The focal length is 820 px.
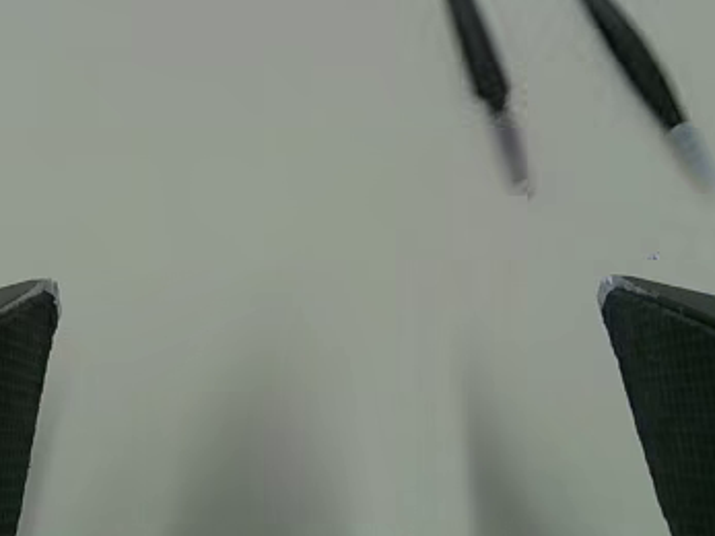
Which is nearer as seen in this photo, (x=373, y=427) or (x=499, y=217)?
(x=373, y=427)

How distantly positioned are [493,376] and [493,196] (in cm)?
5.3

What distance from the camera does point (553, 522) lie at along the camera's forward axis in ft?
0.42

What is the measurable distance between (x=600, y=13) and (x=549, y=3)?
0.02 meters

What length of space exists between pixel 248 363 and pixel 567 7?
17.8 cm

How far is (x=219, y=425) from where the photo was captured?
13.4cm

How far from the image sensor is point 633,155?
0.676 feet

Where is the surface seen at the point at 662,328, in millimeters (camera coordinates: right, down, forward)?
(33, 7, 93)

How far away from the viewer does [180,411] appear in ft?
0.44

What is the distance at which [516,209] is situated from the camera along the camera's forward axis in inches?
7.29

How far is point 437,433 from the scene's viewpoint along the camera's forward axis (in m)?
0.14

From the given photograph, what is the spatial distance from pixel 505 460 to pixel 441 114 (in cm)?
10.2

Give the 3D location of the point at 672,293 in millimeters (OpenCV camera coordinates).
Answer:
(35, 3, 96)

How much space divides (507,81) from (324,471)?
12.8cm

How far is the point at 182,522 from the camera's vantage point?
0.394 ft

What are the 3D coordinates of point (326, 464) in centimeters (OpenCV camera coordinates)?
(-0.5, 3.1, 13.2)

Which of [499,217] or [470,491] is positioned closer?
[470,491]

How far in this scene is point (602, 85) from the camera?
0.23m

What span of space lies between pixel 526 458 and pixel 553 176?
0.08m

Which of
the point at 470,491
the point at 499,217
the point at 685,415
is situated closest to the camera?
the point at 685,415

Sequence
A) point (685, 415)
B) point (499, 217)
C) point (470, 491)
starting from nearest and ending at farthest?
1. point (685, 415)
2. point (470, 491)
3. point (499, 217)

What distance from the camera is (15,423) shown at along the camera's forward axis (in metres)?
0.08
